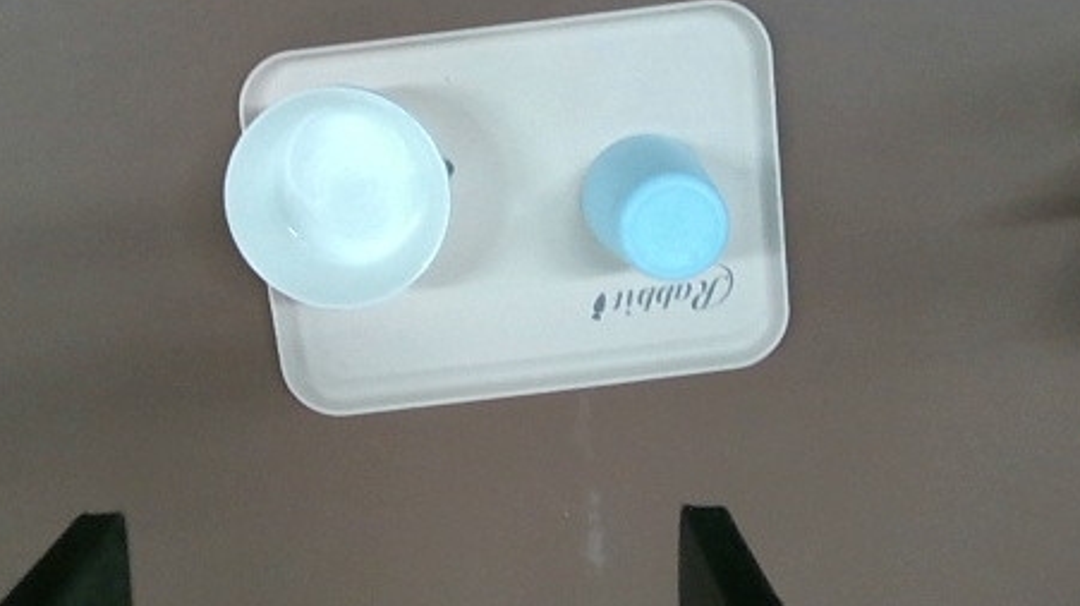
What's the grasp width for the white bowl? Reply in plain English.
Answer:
11.9 cm
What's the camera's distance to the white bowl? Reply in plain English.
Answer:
The depth is 52.8 cm.
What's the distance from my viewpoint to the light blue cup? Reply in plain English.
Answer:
45.8 cm or so.
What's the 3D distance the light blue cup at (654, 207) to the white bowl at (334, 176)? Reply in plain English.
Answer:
About 18.3 cm.
